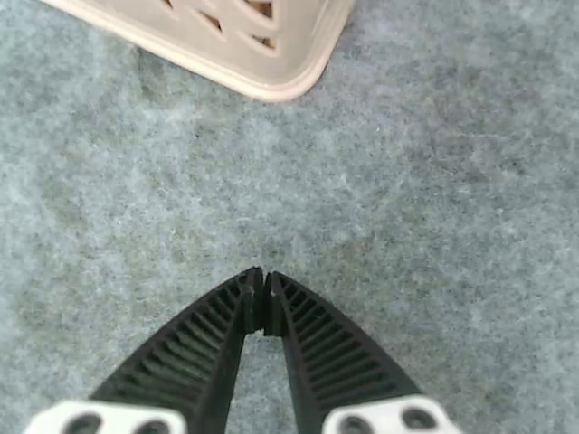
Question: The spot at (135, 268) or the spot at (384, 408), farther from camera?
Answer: The spot at (135, 268).

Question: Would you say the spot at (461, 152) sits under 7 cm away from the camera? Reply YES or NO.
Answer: NO.

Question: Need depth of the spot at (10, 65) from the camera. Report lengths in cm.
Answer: Roughly 14.7 cm.

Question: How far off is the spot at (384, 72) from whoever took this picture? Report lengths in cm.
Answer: Roughly 14.8 cm.

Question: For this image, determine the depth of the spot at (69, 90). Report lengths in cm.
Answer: Roughly 14.6 cm.

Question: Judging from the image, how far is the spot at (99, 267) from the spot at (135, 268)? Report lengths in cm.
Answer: Roughly 1.2 cm.

